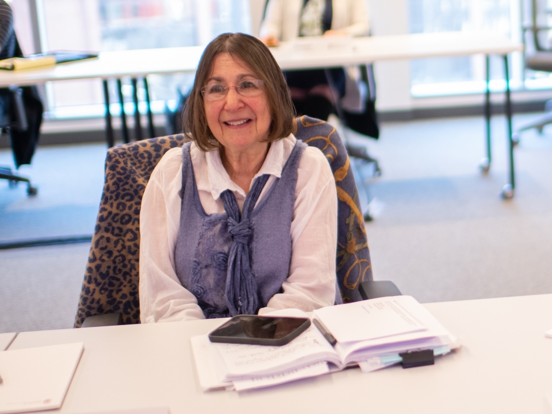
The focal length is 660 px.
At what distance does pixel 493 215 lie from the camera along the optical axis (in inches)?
130

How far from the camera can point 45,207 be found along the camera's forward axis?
12.4ft

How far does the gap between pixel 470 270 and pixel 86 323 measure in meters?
1.85

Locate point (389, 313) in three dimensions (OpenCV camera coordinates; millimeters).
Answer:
(189, 179, 1100)

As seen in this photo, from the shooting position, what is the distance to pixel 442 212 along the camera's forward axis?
3.43m

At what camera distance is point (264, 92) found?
1.44 metres

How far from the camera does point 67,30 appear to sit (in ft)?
17.3

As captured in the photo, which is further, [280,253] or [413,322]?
[280,253]

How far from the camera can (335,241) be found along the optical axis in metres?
1.43

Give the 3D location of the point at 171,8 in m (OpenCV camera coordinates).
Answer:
(-0.85, -1.62, 5.34)

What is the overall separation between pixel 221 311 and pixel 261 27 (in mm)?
2908

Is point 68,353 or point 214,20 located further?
point 214,20

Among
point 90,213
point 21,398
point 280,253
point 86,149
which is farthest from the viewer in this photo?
point 86,149

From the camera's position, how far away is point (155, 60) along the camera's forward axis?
328 centimetres

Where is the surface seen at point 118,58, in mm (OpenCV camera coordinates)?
(-844, -796, 3490)

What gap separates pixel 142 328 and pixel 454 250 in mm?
2066

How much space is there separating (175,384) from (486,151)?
3864mm

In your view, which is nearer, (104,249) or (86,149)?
(104,249)

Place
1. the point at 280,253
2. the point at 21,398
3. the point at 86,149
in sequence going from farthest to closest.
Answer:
the point at 86,149, the point at 280,253, the point at 21,398

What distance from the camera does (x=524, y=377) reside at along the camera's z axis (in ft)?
3.14

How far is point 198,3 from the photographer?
533 centimetres

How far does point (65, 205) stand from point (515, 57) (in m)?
3.99

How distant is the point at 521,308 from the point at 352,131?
2.85 meters
